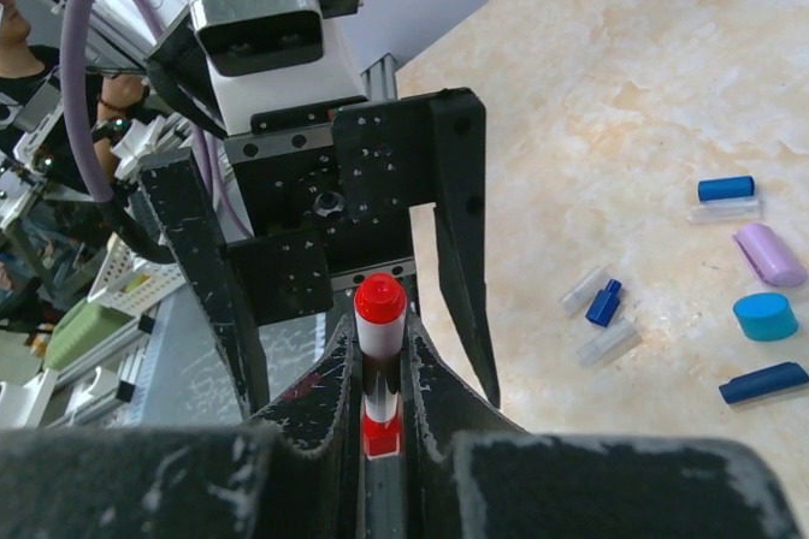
Compare the depth of the pink highlighter and the red-tipped white pen. Which is farther? Reply in plain English.
Answer: It would be the pink highlighter.
What width must the gripper clear to close on the pink highlighter? I need it in inches. Reply in plain English.
Answer: 0.9 inches, roughly.
I'd like the real length of the pink highlighter, please. I need it in inches. Reply in plain English.
Answer: around 1.7 inches
